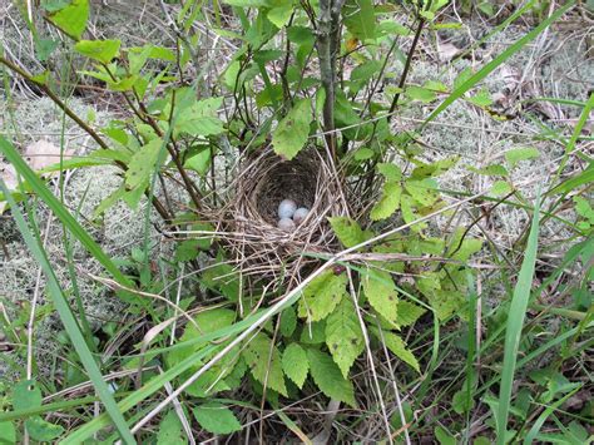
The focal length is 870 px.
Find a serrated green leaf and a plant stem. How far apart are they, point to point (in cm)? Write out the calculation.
Serrated green leaf: pixel (345, 336), depth: about 76.9 cm
Plant stem: pixel (406, 67), depth: about 82.8 cm
Difference across the image: about 25.6 cm
Depth difference = 82.8 - 76.9 = 5.9 cm
Total distance = sqrt(difference across the image^2 + depth difference^2) = sqrt(25.6^2 + 5.9^2) = 26.3 cm
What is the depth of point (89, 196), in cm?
105.3
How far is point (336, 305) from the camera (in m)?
0.78
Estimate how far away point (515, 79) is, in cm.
122.6
